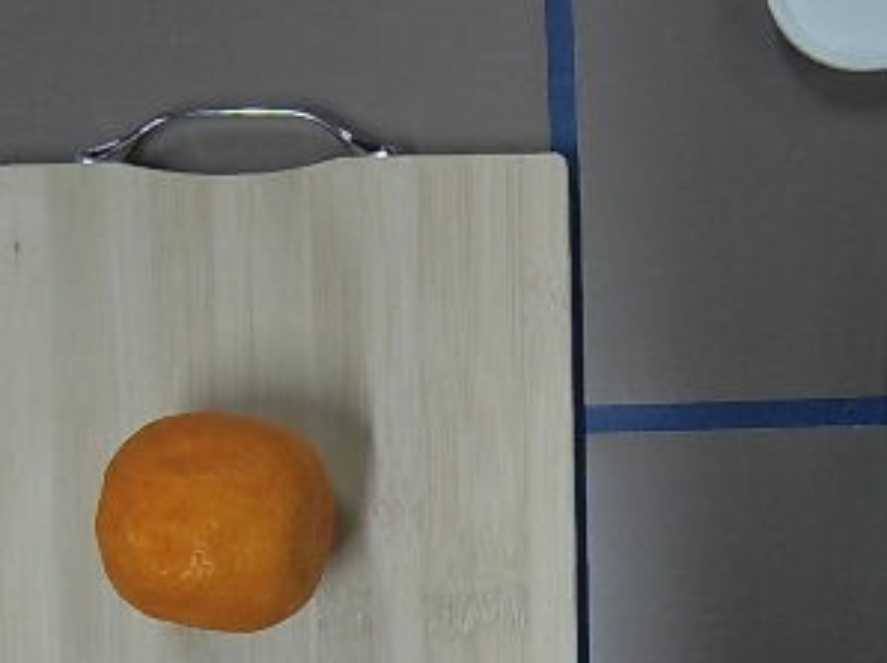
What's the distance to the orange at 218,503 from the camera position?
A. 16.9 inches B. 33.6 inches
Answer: A.
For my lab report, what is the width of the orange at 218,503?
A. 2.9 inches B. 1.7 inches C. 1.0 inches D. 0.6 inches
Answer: A.
